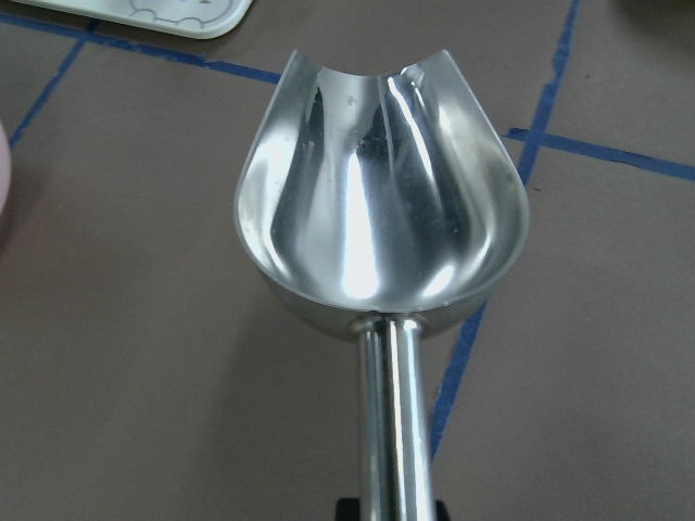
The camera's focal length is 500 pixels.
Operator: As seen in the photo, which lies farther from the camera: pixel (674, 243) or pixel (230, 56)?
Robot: pixel (230, 56)
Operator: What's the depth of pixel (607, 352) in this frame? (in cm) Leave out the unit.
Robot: 28
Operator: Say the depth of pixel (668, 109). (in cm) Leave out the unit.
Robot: 33
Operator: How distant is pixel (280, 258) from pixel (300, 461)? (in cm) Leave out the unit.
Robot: 15
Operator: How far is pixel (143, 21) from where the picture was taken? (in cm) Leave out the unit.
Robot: 42
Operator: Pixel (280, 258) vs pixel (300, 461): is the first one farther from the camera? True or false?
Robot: False
